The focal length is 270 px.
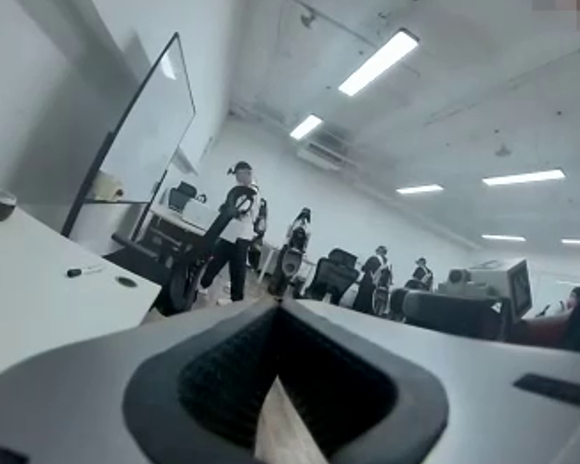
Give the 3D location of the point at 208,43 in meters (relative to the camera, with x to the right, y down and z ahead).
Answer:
(-0.684, -1.553, 1.807)

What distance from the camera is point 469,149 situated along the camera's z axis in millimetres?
3585

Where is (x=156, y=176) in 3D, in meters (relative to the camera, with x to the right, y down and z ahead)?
(-1.008, -0.395, 1.856)

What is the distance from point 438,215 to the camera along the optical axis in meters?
5.471

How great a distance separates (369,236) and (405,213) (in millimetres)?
976

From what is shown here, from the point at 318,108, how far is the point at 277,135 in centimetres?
120.8

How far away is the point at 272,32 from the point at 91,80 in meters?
2.359

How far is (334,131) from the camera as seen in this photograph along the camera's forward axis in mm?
4697

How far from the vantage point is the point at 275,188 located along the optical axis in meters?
5.013

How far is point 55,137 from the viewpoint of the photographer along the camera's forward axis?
91.8 centimetres

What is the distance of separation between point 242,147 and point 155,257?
13.278ft

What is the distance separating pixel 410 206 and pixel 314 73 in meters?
3.584

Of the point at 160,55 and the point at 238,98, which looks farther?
the point at 238,98

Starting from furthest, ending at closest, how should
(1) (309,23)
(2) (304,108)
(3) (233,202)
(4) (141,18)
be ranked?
(2) (304,108) > (1) (309,23) > (3) (233,202) > (4) (141,18)

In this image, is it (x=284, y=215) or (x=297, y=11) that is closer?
(x=297, y=11)

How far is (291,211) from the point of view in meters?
5.049

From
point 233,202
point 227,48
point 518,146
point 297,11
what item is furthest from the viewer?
point 518,146

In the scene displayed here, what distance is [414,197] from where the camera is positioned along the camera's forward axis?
536.2 cm

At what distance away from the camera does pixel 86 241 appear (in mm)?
1775

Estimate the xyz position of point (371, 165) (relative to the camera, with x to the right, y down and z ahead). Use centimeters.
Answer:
(170.2, -133.3, 530.3)

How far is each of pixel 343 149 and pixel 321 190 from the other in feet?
3.018

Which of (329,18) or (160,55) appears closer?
(160,55)

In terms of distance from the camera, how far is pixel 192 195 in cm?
377.4
